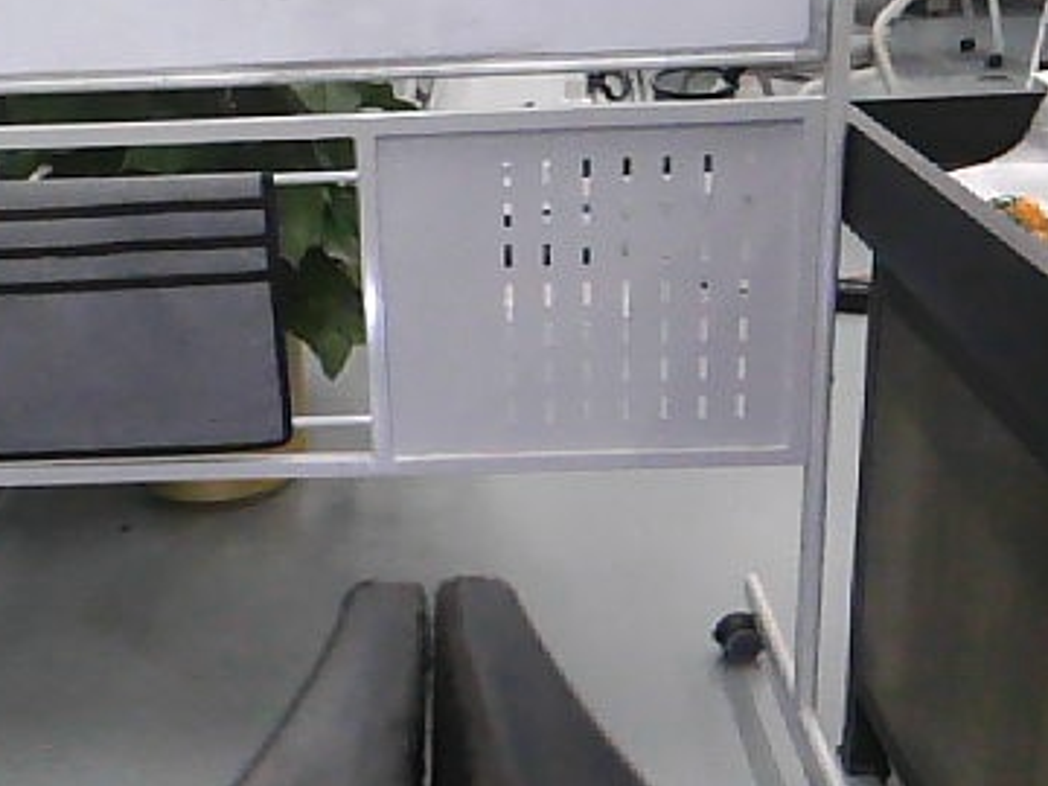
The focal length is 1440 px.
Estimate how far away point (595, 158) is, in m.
1.379
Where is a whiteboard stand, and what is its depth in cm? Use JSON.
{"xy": [609, 272], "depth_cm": 141.8}
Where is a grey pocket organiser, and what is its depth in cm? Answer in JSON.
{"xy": [71, 315], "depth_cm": 143.1}
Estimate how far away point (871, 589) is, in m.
1.482
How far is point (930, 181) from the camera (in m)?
1.145
